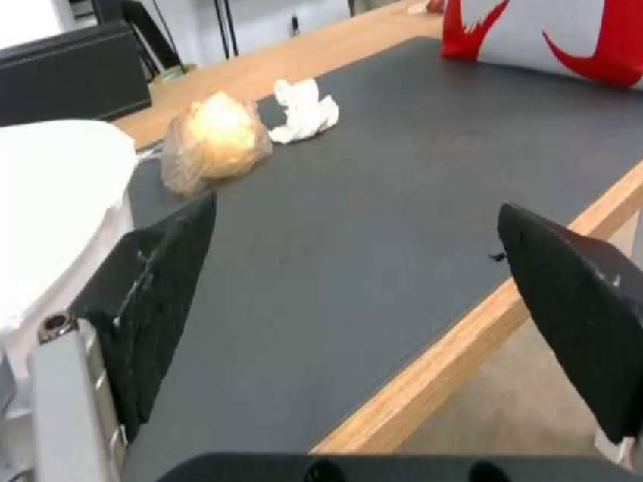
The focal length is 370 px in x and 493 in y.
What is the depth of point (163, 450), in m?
0.178
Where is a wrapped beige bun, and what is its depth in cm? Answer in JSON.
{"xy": [214, 140], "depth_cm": 34.1}
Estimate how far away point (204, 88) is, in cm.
62.4
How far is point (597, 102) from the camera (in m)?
0.368
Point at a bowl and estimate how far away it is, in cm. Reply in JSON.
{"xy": [32, 214], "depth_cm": 24.3}
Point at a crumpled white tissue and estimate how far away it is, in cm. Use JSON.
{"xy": [305, 110], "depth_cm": 40.1}
